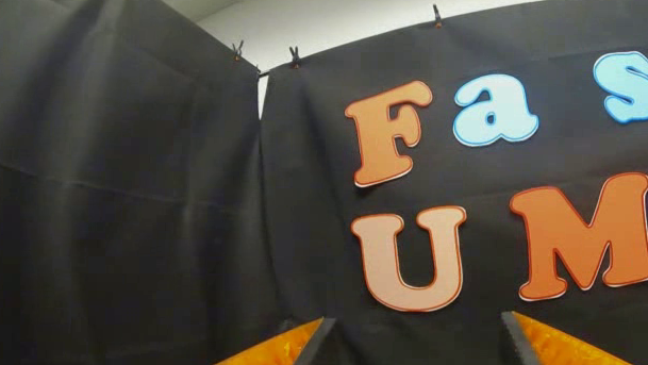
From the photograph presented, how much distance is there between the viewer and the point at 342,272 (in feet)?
2.744

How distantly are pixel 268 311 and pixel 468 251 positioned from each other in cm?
54.0

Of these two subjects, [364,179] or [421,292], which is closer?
[421,292]

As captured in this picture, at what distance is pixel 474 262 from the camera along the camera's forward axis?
64.6 cm

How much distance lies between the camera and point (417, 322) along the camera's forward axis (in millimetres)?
698

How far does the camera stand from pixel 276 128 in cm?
104.1

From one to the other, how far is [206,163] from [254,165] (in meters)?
0.193

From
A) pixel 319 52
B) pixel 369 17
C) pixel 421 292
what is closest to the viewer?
pixel 421 292

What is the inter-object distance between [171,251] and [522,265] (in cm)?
75.0

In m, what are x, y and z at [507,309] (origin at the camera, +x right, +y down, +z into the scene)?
(0.365, 0.315, 0.586)

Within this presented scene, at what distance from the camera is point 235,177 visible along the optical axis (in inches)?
36.72

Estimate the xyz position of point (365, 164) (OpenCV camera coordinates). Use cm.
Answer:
(10.5, -5.2, 84.8)

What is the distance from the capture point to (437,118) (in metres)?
0.762

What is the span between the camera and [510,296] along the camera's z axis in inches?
23.10

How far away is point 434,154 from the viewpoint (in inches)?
29.41

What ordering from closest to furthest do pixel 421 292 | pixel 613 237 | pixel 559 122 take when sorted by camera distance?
pixel 613 237, pixel 559 122, pixel 421 292

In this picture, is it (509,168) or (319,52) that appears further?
(319,52)

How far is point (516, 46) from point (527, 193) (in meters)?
0.441

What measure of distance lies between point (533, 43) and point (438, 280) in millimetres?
710

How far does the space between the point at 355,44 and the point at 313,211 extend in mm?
612

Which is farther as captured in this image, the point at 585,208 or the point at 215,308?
the point at 215,308

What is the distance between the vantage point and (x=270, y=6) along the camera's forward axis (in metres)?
2.256

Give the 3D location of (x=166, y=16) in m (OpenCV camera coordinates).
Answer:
(-0.507, -0.525, 0.803)
